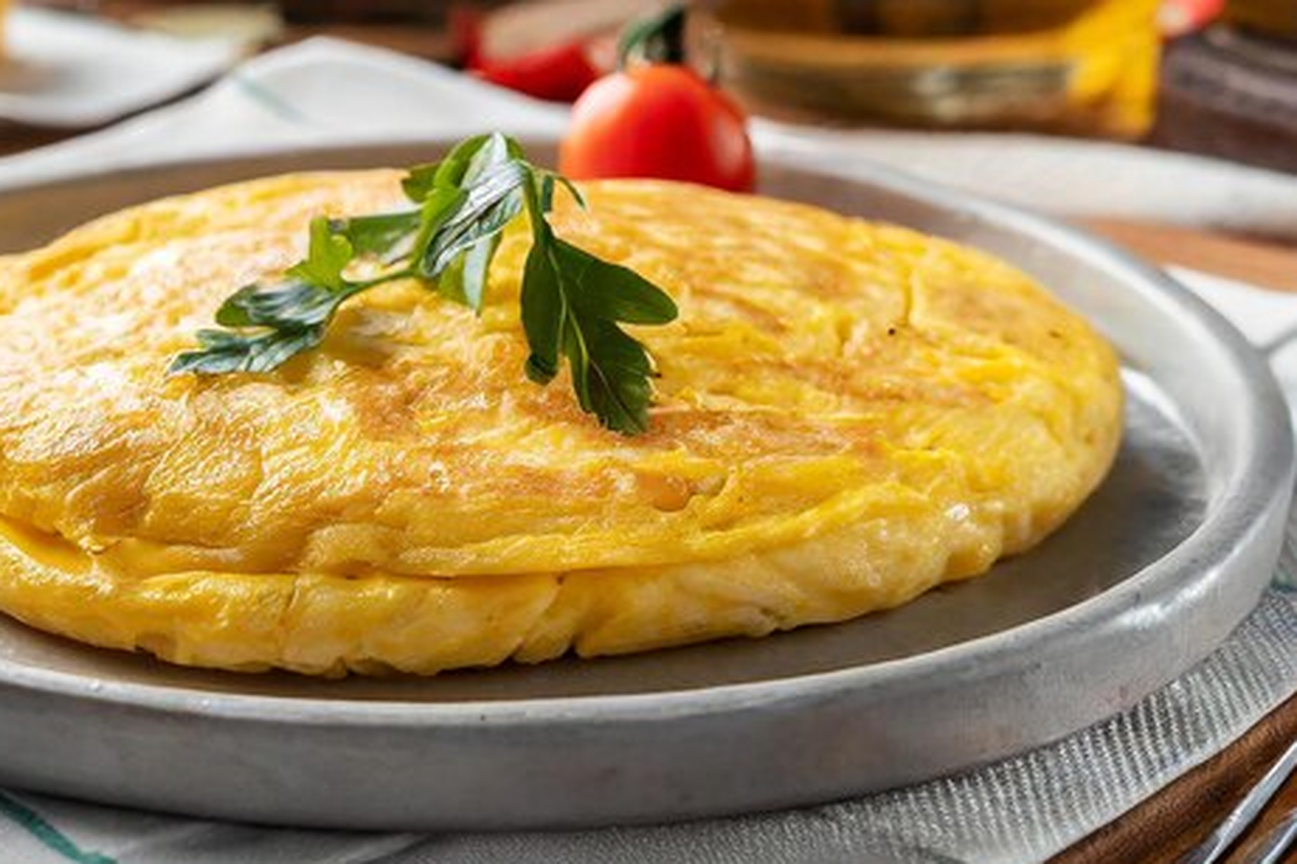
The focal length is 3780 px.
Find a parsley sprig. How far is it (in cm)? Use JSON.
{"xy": [459, 271], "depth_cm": 58.6}
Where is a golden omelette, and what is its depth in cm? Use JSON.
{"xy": [462, 454], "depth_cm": 55.9}
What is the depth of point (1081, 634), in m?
0.53
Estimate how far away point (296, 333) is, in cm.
58.2
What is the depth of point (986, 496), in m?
0.57
